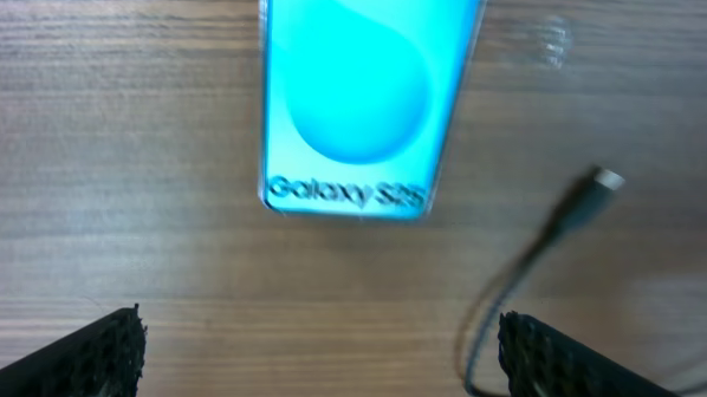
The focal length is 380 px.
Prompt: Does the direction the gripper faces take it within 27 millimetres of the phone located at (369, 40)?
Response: no

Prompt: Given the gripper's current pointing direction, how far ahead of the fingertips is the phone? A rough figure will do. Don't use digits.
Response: sixty-nine millimetres

